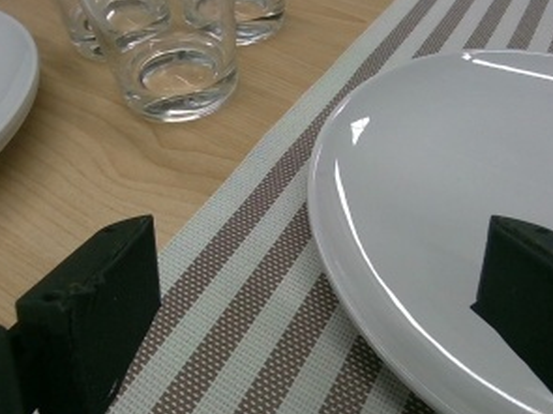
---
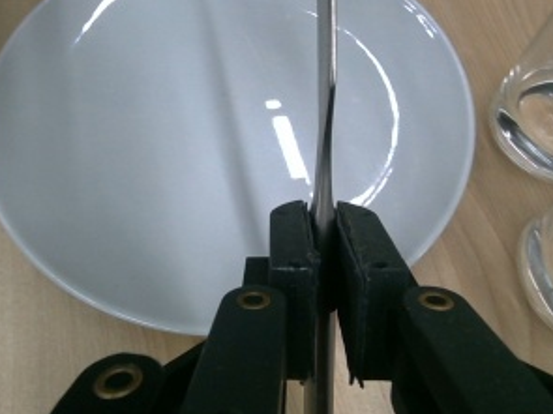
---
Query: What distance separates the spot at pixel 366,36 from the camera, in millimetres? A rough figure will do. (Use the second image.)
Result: 200 millimetres
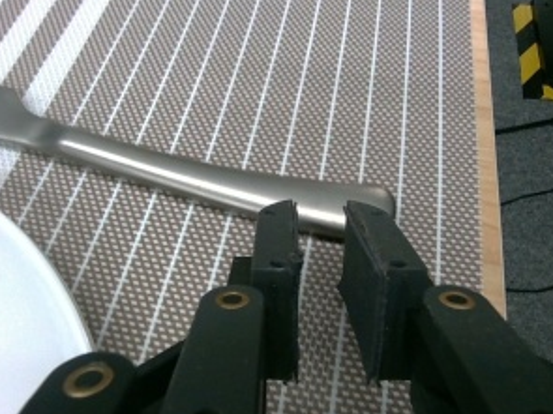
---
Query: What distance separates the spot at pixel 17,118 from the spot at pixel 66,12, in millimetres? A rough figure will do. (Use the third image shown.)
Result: 59 millimetres
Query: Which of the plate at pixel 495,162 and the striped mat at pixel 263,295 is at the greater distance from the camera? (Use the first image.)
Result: the plate
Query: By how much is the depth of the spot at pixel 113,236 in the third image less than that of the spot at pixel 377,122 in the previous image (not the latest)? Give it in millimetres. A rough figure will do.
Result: 61 millimetres
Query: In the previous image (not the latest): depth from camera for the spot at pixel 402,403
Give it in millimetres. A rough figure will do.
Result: 70 millimetres
